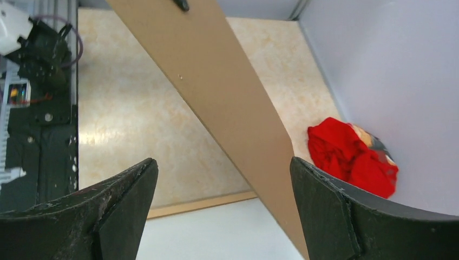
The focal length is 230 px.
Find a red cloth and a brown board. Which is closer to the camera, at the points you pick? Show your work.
Red cloth: pixel (343, 156), depth ≈ 59.0 cm
Brown board: pixel (188, 41), depth ≈ 22.1 cm
Compare the depths: 22.1 < 59.0
Closer to the camera: brown board
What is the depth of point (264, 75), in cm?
70.4
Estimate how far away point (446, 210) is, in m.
0.514
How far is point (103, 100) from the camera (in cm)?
53.2
